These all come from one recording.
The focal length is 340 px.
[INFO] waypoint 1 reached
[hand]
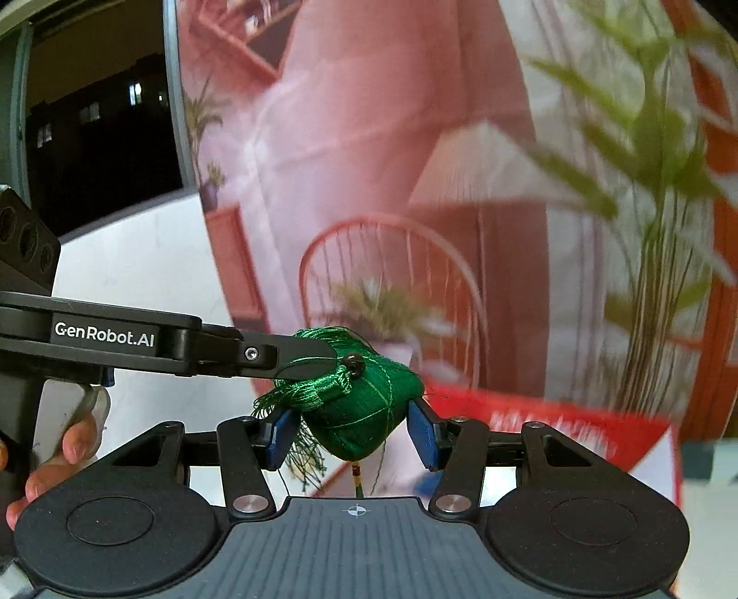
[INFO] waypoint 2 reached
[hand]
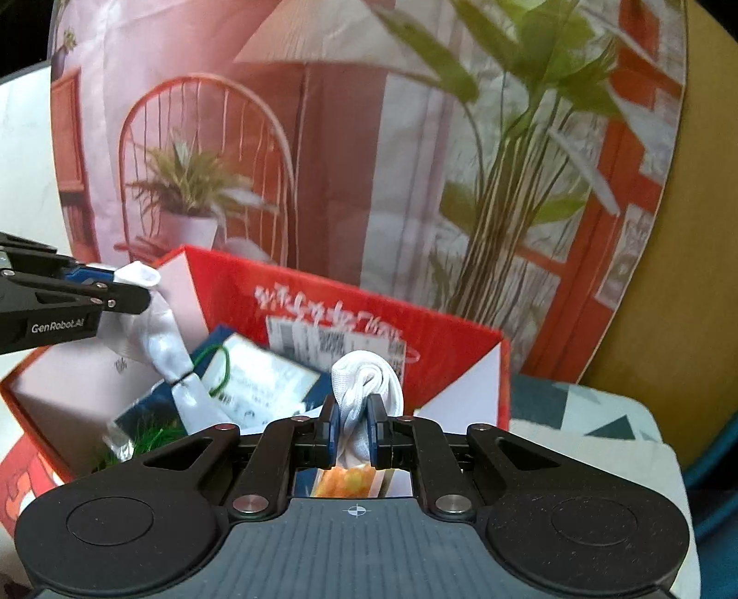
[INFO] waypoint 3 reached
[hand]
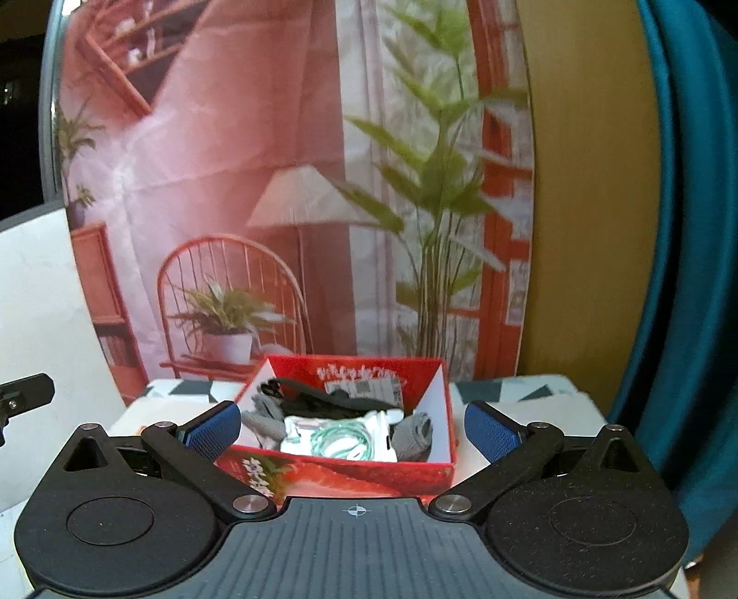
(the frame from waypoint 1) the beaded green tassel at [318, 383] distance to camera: 5.1in
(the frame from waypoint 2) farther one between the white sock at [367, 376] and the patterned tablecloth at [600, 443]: the patterned tablecloth
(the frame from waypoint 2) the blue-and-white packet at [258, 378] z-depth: 10.8in
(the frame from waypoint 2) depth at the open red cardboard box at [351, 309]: 11.0in
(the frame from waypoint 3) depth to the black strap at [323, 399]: 20.4in
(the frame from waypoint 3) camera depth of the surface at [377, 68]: 22.3in
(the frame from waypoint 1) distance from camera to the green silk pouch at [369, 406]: 5.0in
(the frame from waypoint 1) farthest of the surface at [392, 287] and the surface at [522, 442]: the surface at [392, 287]
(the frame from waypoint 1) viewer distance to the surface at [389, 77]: 18.9in
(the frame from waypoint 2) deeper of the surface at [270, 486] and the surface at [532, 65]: the surface at [532, 65]
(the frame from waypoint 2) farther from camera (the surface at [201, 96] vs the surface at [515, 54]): the surface at [201, 96]
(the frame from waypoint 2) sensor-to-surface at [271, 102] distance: 16.2in
